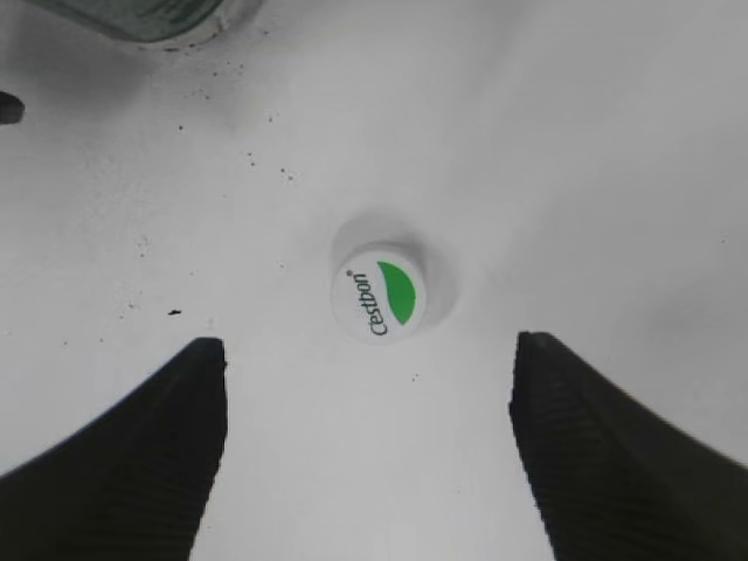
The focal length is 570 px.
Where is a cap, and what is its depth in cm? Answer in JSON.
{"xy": [380, 291], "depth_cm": 17.6}
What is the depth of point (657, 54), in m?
0.170
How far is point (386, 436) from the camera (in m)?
0.195
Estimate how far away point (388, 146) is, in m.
0.180
